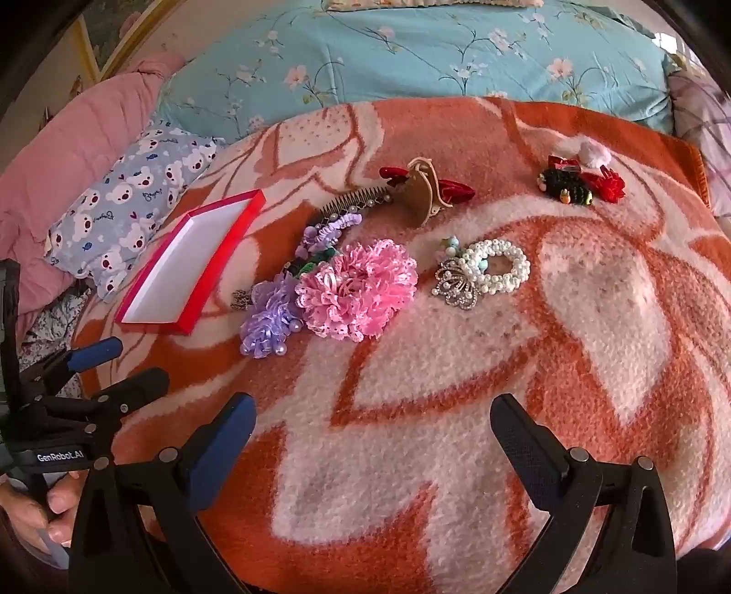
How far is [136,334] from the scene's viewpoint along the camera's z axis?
0.334m

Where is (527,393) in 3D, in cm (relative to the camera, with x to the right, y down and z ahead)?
(9.5, 4.8, 14.7)

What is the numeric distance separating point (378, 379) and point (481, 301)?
98 mm

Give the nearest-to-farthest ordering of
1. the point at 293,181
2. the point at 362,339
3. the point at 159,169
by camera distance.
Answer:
the point at 362,339 < the point at 293,181 < the point at 159,169

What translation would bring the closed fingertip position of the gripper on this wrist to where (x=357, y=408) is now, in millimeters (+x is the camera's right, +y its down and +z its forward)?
(-10, 26, 49)

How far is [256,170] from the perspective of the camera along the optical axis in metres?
0.529

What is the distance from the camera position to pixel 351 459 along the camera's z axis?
15.8 cm

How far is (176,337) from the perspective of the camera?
0.306 meters

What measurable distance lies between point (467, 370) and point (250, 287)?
0.281 metres

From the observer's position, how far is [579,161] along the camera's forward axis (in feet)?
0.929

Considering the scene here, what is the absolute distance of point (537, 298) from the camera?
0.192 metres

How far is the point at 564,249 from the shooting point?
21.9 cm

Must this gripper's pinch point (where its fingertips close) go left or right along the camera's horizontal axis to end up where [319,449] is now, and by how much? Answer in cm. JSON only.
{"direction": "left", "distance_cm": 3.5}

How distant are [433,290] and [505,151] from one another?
284mm

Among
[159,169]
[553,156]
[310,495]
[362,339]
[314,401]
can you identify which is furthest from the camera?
[159,169]

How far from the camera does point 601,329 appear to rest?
5.98 inches

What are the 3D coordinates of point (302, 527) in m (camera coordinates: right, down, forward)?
(-0.043, 0.134, 0.135)

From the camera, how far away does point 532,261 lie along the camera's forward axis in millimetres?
223

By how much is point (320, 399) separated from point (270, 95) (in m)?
0.699

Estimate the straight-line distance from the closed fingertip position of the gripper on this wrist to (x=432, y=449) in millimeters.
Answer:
58

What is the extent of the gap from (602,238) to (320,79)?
61.9cm

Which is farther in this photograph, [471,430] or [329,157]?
[329,157]

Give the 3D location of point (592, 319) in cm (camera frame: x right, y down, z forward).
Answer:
(16.3, 0.4, 16.1)

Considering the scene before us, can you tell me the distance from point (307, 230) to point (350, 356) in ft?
0.678

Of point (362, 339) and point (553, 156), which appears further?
point (553, 156)

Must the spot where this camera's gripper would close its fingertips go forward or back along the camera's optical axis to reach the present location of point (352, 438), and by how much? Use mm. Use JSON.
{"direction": "forward", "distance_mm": 37}
